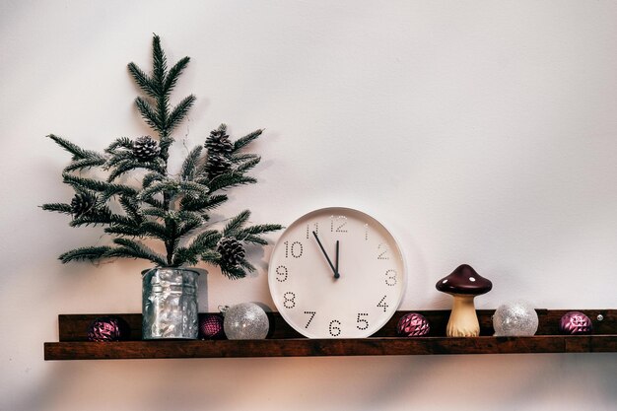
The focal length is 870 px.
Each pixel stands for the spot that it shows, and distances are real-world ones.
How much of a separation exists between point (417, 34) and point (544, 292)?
25.9 inches

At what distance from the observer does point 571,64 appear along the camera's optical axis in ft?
6.53

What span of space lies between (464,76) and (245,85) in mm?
506

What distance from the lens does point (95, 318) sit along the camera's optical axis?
1.92 meters

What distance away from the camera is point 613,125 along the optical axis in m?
1.97

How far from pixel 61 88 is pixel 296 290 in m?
0.72

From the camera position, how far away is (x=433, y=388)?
75.1 inches

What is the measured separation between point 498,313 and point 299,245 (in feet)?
1.49

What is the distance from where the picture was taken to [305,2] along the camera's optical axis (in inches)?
79.7

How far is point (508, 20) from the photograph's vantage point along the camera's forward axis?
2004 millimetres

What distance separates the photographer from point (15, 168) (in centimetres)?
199

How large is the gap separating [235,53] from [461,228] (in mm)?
660

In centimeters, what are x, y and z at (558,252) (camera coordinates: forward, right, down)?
(194, 56, 11)

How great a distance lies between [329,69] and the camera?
6.59 ft

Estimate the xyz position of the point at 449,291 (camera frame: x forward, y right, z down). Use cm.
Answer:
(180, 30, 18)

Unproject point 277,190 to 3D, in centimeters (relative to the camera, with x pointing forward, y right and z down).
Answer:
(198, -7, -3)

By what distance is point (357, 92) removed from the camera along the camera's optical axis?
2002 mm

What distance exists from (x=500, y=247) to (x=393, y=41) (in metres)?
0.53
